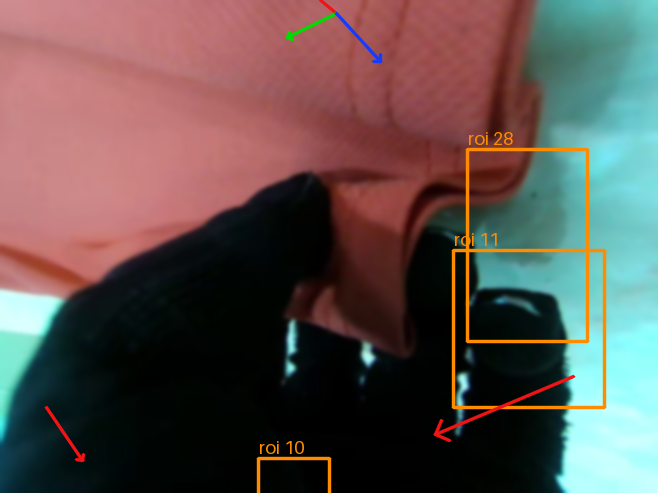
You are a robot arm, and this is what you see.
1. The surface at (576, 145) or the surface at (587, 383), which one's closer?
surface at (576, 145)
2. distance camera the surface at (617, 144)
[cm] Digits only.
8.1
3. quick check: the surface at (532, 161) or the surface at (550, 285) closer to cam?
surface at (532, 161)
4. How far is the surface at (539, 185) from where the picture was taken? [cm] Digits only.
9.3
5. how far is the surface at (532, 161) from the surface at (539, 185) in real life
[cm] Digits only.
0.7
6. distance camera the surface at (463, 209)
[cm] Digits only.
10.3
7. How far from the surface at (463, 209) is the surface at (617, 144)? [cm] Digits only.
3.4
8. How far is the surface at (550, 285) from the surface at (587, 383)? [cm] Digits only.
6.0
